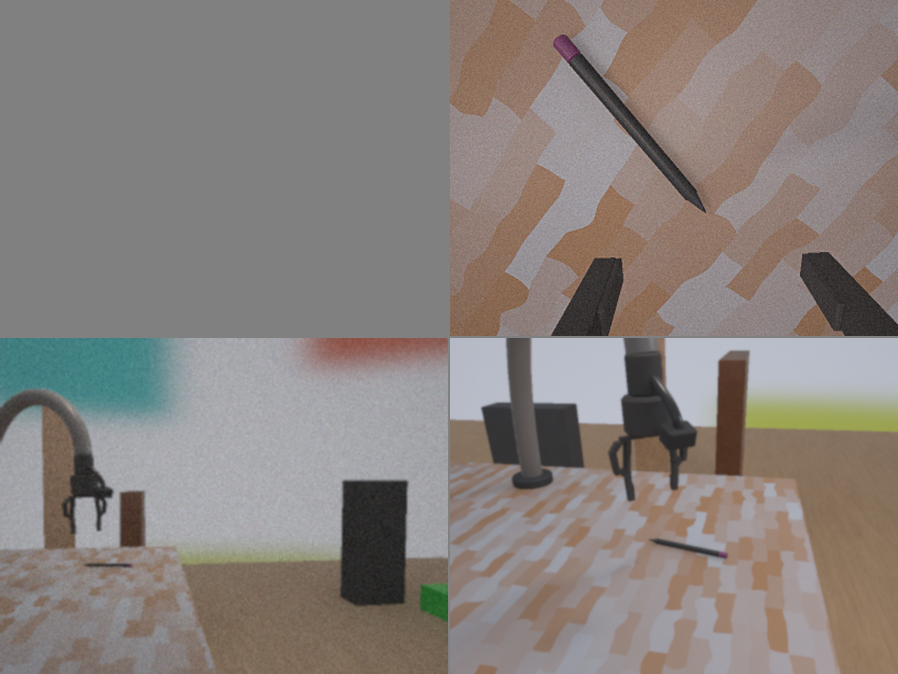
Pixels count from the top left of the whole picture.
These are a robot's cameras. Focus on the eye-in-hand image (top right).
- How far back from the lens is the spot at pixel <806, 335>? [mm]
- Around 222 mm
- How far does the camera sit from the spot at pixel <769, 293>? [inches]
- Around 8.4 in
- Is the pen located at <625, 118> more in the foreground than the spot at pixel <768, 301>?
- Yes
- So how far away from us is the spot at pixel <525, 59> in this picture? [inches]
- Around 6.9 in
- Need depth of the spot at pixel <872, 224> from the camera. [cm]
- Around 19.5 cm
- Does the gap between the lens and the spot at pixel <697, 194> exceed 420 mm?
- No
